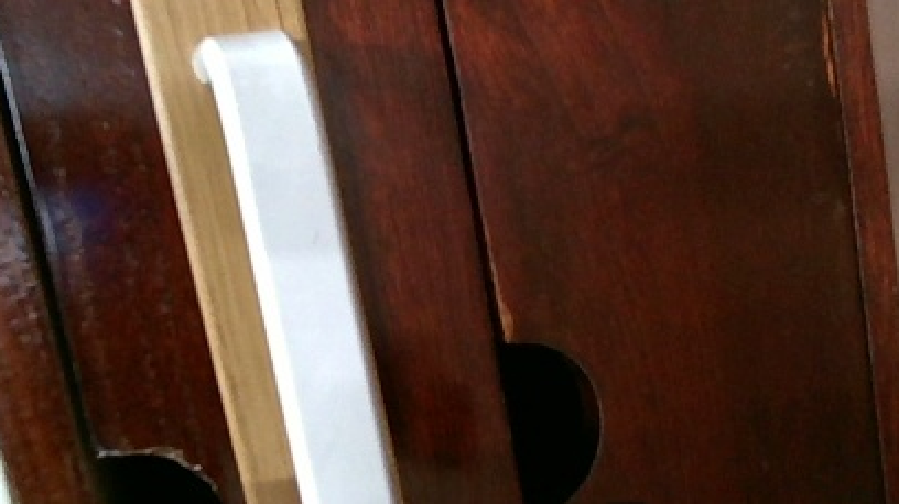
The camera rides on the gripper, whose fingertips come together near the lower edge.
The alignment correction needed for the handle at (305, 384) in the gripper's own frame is 1.4 centimetres to the left and 3.2 centimetres up.
